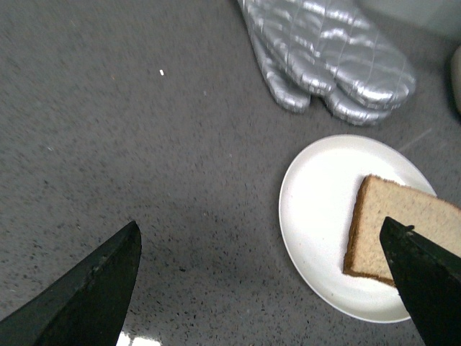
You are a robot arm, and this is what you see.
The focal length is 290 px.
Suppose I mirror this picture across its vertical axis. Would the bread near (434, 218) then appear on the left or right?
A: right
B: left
B: left
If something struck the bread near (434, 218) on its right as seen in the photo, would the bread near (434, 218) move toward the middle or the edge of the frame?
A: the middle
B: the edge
A: the middle
